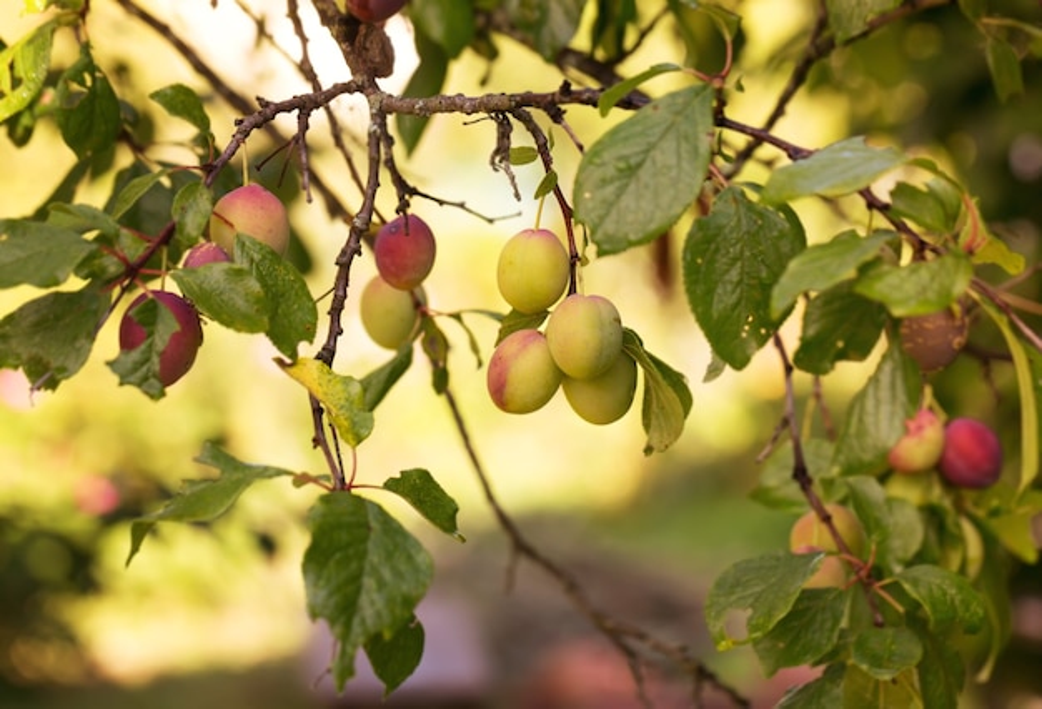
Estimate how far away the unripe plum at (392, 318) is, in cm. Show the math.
Opposite edges: (380, 277), (380, 347)
Real size ≈ 4.4 cm
Size in the image = 347 - 277 = 70 px
Focal length ≈ 1190 px
Distance = focal length * real size / size in the image = 1190 * 4.4 / 70 = 74.8 cm
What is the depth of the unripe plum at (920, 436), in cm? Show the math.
Opposite edges: (921, 408), (921, 472)
Real size ≈ 4.4 cm
Size in the image = 472 - 408 = 64 px
Distance = focal length * real size / size in the image = 1190 * 4.4 / 64 = 81.8 cm
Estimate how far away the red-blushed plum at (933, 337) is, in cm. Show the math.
Opposite edges: (900, 338), (966, 338)
Real size ≈ 3.6 cm
Size in the image = 966 - 900 = 66 px
Distance = focal length * real size / size in the image = 1190 * 3.6 / 66 = 64.9 cm
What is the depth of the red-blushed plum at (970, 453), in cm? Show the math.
Opposite edges: (970, 418), (970, 489)
Real size ≈ 4.9 cm
Size in the image = 489 - 418 = 71 px
Distance = focal length * real size / size in the image = 1190 * 4.9 / 71 = 82.1 cm
